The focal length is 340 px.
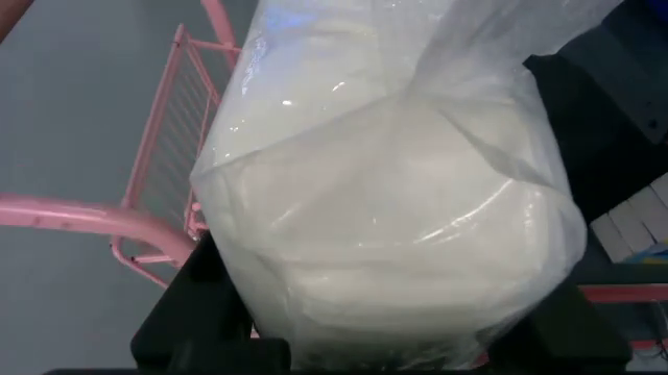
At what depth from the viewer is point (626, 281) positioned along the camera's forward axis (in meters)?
0.709

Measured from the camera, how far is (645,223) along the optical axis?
66.1cm

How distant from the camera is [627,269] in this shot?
2.378 ft

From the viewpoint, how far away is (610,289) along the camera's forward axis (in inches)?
27.45

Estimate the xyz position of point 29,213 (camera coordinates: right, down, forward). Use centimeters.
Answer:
(-21.1, 1.4, 23.3)

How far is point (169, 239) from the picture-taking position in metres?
0.281

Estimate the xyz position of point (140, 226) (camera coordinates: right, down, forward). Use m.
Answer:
(-0.151, 0.026, 0.263)

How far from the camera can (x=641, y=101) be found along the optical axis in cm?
33.1

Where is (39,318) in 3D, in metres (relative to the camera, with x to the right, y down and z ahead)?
(-0.825, 0.349, 0.941)

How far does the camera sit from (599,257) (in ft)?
2.394

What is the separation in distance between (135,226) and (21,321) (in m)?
1.029

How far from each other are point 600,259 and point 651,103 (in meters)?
0.534

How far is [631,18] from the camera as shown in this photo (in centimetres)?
39.2

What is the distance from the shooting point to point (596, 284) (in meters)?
0.692
